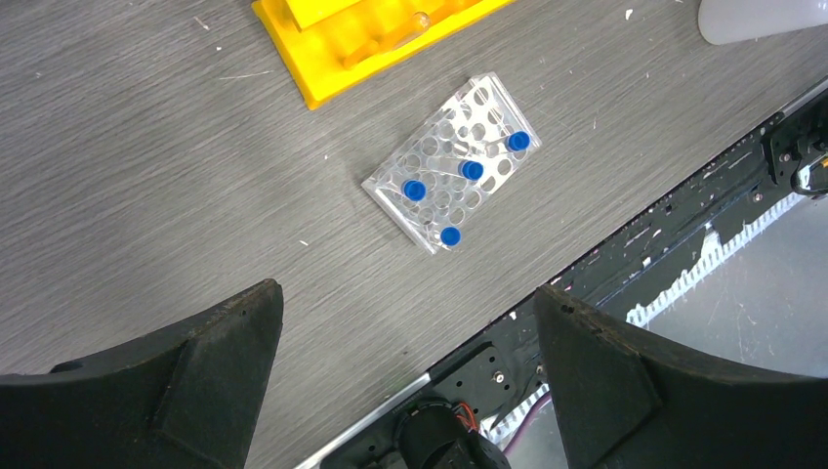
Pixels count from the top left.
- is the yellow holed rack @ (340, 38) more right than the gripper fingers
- no
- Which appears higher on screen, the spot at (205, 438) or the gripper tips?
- the gripper tips
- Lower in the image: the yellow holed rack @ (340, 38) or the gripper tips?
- the gripper tips
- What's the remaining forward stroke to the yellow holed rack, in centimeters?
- 21.6 cm
